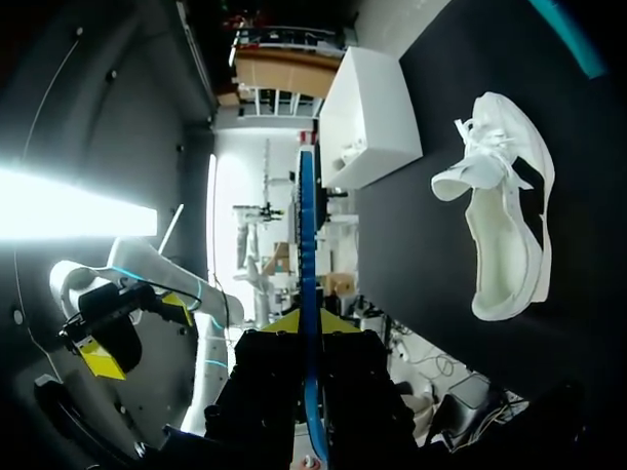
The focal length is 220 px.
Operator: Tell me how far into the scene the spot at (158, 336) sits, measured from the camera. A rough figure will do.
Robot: Close to 115 in.
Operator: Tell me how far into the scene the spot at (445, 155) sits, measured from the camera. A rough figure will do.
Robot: Close to 13 in.
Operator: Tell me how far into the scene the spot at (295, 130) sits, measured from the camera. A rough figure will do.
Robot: Close to 198 in.
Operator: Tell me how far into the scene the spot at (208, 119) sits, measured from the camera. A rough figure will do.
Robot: Close to 174 in.
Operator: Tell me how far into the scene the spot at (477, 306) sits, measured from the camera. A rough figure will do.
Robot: Close to 7 in.
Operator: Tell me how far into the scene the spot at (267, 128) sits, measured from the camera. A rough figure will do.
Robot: Close to 190 in.
